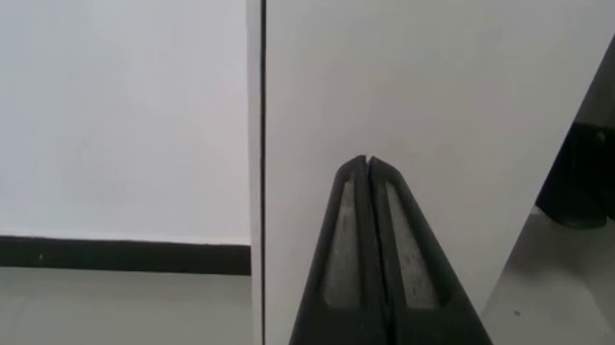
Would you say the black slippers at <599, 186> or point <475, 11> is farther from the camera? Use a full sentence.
Ranking the black slippers at <599, 186> and point <475, 11> by depth, the farther comes out as the black slippers at <599, 186>.

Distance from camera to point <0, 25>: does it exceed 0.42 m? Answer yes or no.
Yes

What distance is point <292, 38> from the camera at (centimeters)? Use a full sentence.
The depth of point <292, 38> is 27 cm.

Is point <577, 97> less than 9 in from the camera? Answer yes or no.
No

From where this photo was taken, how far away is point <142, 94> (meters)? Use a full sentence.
The estimated depth of point <142, 94> from the camera is 0.59 m.

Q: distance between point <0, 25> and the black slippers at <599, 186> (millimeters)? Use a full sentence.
The 3D distance between point <0, 25> and the black slippers at <599, 186> comes to 713 mm.

